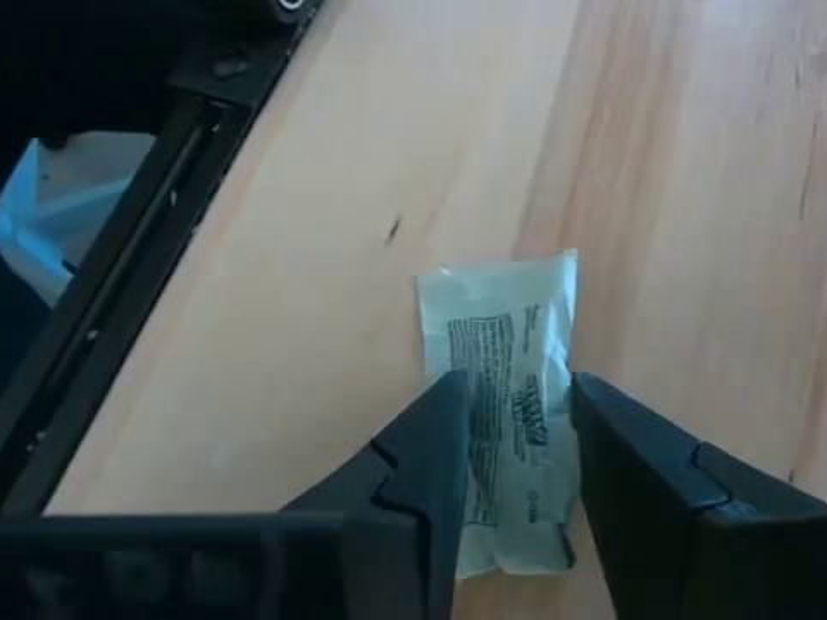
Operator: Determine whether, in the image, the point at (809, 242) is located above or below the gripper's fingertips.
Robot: Above.
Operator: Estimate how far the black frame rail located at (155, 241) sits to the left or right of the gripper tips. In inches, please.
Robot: Left by 3.1 in.
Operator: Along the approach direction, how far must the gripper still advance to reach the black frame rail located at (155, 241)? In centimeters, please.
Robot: 2.1 cm.
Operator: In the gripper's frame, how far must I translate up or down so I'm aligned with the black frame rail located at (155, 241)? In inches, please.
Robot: Up by 1.1 in.
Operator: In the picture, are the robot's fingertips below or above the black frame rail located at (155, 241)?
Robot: Below.
